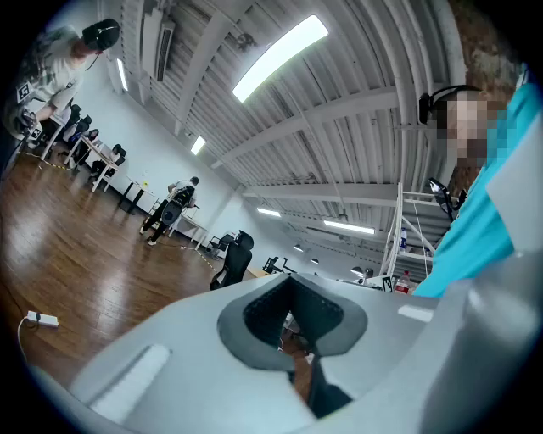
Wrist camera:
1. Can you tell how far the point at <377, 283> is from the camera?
~26.9 centimeters.
